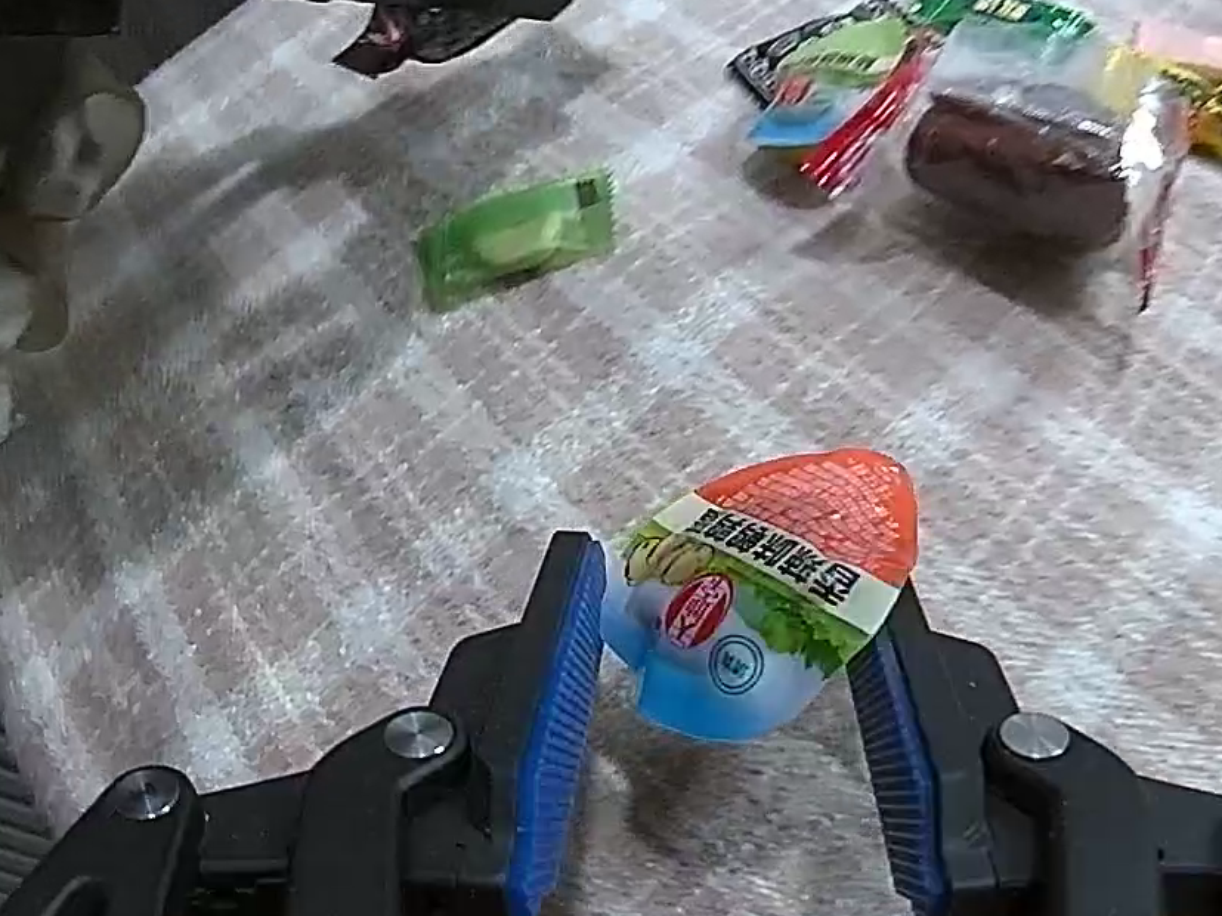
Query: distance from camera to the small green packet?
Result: Approximately 19.7 cm.
